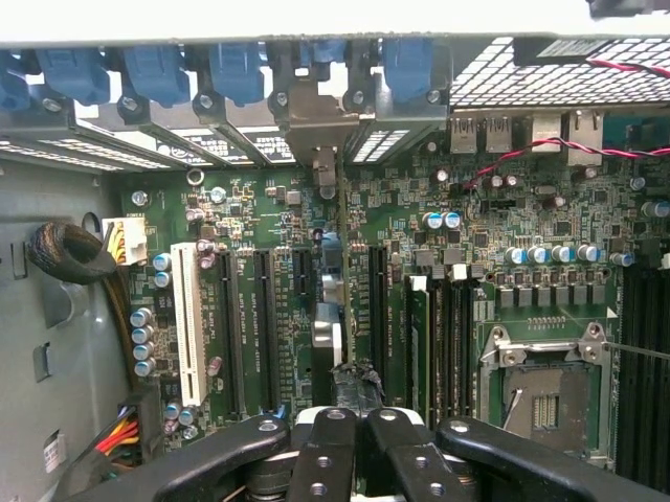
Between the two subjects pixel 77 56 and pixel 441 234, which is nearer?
pixel 77 56

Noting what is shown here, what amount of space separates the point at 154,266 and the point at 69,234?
0.049m

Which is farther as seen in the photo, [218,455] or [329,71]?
[329,71]

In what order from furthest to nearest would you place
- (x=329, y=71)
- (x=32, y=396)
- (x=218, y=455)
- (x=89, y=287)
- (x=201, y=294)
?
1. (x=201, y=294)
2. (x=89, y=287)
3. (x=32, y=396)
4. (x=329, y=71)
5. (x=218, y=455)

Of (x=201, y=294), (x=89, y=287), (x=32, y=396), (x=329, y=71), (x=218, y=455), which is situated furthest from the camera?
(x=201, y=294)

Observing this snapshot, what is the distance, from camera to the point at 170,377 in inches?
8.94

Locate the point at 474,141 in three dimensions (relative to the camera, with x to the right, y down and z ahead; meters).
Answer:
(0.070, -0.057, 0.204)

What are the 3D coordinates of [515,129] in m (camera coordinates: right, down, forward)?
(0.092, -0.064, 0.207)

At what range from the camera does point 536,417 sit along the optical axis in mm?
236

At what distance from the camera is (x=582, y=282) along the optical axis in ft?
0.753

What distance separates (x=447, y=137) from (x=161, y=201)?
153 millimetres

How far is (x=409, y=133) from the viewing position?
5.20 inches

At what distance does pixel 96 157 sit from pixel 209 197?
0.066 meters

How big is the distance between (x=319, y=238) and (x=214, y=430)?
12.4cm

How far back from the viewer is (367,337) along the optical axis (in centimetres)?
23.0

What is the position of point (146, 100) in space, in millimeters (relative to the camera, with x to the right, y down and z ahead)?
(-50, -41, 109)

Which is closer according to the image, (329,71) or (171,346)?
(329,71)

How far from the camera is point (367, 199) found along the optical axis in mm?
222

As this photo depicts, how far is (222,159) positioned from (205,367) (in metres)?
0.114

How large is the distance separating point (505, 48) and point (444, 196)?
11.1cm

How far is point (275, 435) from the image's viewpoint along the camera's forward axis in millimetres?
96

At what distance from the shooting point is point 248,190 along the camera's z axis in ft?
0.722

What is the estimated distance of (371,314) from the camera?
22.7 cm
